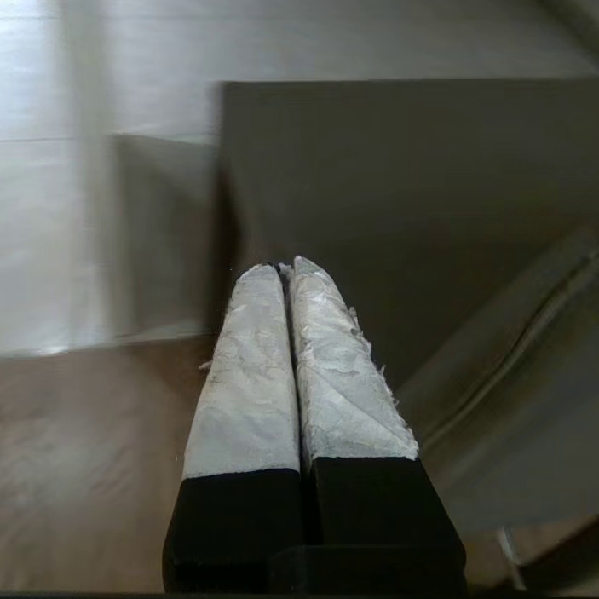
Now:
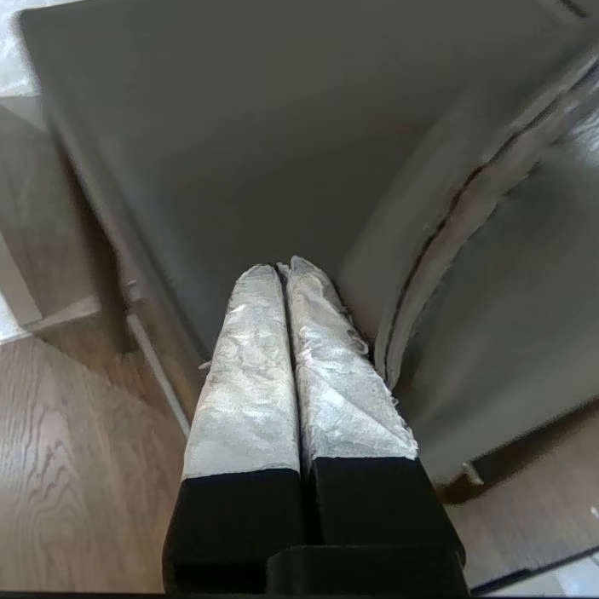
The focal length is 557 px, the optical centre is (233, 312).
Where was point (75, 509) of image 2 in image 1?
[130, 511]
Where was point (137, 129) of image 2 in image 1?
[287, 179]
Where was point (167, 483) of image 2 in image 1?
hidden
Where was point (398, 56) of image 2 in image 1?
[513, 157]
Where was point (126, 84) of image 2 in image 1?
[283, 143]
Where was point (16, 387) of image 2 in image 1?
[100, 388]
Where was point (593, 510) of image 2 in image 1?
out of view
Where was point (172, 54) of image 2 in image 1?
[323, 126]
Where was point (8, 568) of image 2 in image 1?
[60, 550]
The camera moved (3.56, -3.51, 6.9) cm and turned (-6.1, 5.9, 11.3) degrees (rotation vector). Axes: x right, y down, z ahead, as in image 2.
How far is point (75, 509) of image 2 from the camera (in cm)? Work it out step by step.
Same point in image 1: (130, 511)
Lens distortion: small
Without the rotation = (130, 511) rotated by (6.1, -5.9, -11.3) degrees = (109, 471)
Shift in y = 471 - 509 = -38 px
Pixels from centre = 471 - 312 = 159 px
Depth = (focal length * move down - pixels from centre * move ahead) / shift = (557 * (-3.51) - 159 * 6.9) / (-38) = (-1955.07 - 1097.1) / (-38) = -3052.17 / (-38) = 80.3 cm
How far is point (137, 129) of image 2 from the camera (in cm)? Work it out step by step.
Same point in image 1: (287, 179)
Lens distortion: small
Without the rotation = (287, 179) rotated by (6.1, -5.9, -11.3) degrees = (197, 113)
Shift in x = 197 - 137 = 60 px
Pixels from centre = 197 - 233 = -36 px
Depth = (focal length * move right - pixels from centre * move ahead) / shift = (557 * 3.56 - (-36) * 6.9) / 60 = (1982.92 - (-248.4)) / 60 = 2231.32 / 60 = 37.2 cm
